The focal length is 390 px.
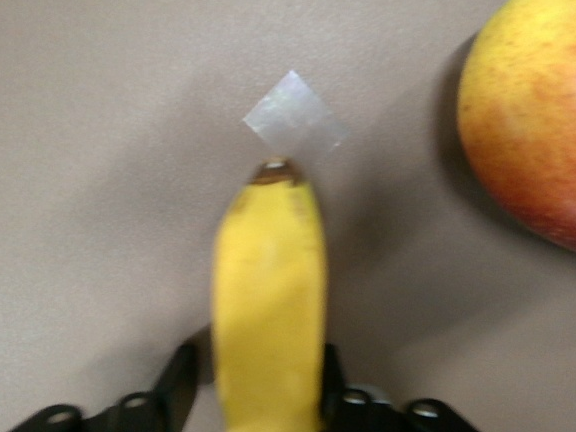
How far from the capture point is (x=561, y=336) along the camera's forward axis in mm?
150

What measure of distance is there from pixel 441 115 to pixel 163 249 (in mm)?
108

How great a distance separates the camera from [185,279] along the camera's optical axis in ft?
0.467

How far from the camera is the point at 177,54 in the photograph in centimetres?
12.7

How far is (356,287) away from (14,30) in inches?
5.72

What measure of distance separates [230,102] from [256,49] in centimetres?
1.9

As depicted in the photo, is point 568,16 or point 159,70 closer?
point 568,16

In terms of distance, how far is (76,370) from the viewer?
5.86 inches

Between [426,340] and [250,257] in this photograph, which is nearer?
[250,257]

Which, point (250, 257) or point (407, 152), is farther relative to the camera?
point (407, 152)

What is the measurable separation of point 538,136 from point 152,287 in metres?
0.130

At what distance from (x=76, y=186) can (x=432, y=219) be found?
0.127 metres

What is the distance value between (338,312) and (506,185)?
72mm

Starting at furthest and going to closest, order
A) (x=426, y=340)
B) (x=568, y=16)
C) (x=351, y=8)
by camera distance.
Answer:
(x=426, y=340), (x=351, y=8), (x=568, y=16)

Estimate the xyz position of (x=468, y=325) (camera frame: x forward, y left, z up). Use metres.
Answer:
(0.148, -0.069, -0.042)

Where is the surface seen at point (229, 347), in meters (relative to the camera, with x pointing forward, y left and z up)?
(0.119, 0.018, -0.041)

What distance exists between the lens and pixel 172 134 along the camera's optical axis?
0.433 feet

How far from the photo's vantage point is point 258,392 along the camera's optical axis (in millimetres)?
121

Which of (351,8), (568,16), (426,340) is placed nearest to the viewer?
(568,16)

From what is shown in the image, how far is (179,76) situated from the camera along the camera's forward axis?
0.128 m

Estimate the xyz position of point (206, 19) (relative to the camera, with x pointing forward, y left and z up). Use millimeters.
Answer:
(125, 26, 64)

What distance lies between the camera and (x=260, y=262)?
11.2 centimetres

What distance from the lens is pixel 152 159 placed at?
0.438ft
